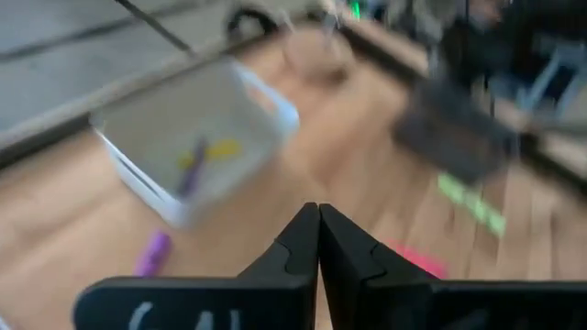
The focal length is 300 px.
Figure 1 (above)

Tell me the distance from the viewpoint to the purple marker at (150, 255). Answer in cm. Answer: 29.0 centimeters
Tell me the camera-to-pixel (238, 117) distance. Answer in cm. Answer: 43.6 centimeters
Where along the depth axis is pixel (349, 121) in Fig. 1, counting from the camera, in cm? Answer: 52.3 centimeters
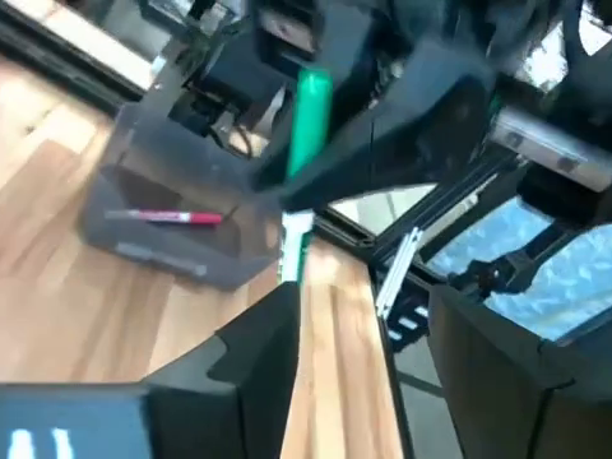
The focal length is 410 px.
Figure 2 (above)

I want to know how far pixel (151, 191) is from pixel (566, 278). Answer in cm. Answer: 218.6 centimeters
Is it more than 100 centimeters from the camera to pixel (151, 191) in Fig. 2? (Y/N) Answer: N
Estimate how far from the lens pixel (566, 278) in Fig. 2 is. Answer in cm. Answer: 202.6 centimeters
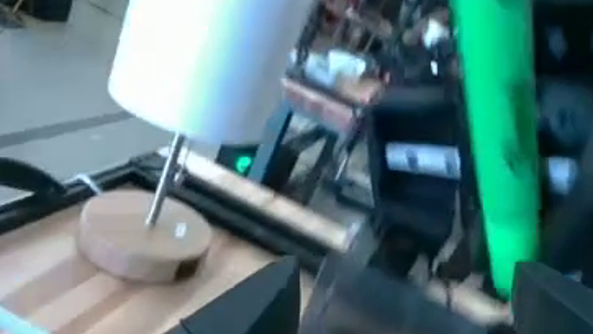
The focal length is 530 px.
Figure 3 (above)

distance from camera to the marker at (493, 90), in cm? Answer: 14.2 centimeters
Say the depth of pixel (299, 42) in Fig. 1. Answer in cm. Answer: 56.4 centimeters
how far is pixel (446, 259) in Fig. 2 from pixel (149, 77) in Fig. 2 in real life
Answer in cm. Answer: 237.7 centimeters
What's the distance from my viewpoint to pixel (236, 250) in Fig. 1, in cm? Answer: 33.3 centimeters
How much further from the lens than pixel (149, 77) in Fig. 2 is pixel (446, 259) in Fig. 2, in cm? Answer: 203.1 centimeters
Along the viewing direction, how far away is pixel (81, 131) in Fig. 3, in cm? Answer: 286.5 centimeters
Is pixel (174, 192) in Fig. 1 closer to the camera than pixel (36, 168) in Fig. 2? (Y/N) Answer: Y
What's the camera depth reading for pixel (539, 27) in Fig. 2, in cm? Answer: 18.5 centimeters
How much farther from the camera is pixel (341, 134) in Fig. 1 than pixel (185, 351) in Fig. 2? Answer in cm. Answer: 10.9 centimeters
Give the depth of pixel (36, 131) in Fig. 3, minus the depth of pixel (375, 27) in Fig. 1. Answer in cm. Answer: 195.7 centimeters
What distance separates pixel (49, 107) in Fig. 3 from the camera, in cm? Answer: 300.0 centimeters
